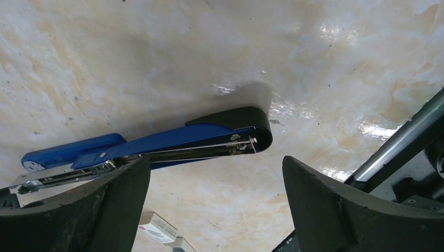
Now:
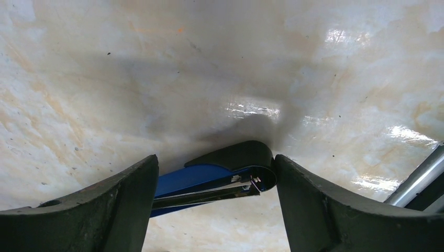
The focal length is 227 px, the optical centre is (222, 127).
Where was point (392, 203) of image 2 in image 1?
[362, 173]
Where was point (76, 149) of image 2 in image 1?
[75, 98]
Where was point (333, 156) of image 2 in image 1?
[318, 124]
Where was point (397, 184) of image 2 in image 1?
[368, 154]
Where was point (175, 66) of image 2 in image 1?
[186, 21]
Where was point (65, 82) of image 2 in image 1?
[75, 26]
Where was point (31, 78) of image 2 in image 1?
[38, 17]
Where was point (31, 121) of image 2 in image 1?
[32, 64]
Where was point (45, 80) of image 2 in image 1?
[54, 21]
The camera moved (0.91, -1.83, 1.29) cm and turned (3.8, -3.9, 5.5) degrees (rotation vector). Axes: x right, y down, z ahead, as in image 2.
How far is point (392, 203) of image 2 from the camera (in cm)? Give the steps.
Same point in image 1: (362, 173)
Lens distortion: small
Corrected for the turn = (362, 173) rotated by (-3.8, 3.9, -5.5) degrees = (391, 176)
Parallax in y = 176 - 203 = -27 px
Pixels from centre = 176 - 127 = 49 px
Depth = (focal length * move down - pixels from centre * move ahead) / parallax = (227 * (-1.83) - 49 * 1.29) / (-27) = (-415.41 - 63.21) / (-27) = -478.62 / (-27) = 17.7 cm
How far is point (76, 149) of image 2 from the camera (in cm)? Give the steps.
Same point in image 1: (75, 98)
Lens distortion: small
Corrected for the turn = (75, 98) rotated by (-3.8, 3.9, -5.5) degrees = (95, 127)
Parallax in y = 127 - 149 = -22 px
Pixels from centre = 127 - 127 = 0 px
Depth = (focal length * move down - pixels from centre * move ahead) / parallax = (227 * (-1.83) - 0 * 1.29) / (-22) = (-415.41 - 0) / (-22) = -415.41 / (-22) = 18.9 cm
